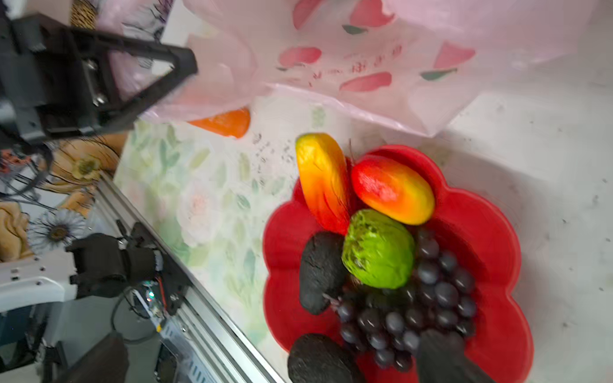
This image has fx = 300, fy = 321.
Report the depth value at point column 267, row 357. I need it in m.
0.412 metres
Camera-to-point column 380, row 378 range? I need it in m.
0.308 metres
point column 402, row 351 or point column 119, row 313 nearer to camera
point column 402, row 351
